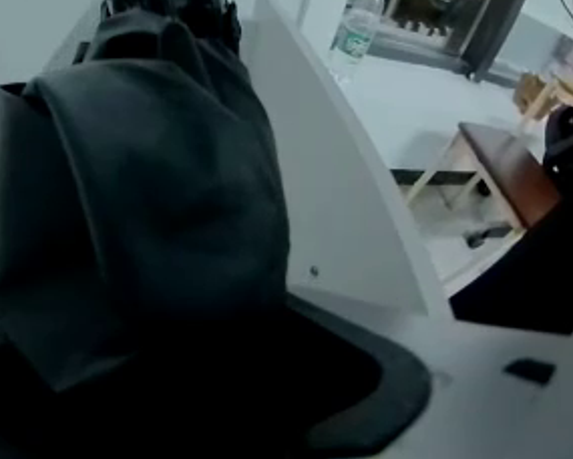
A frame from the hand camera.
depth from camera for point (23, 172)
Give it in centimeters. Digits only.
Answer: 5.0
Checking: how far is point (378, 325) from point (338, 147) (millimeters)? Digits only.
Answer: 104
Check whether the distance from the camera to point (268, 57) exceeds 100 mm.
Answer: yep
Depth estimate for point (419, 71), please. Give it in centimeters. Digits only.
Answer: 112.9
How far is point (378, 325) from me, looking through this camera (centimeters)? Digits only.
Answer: 9.3
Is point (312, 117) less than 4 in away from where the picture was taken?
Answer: nope
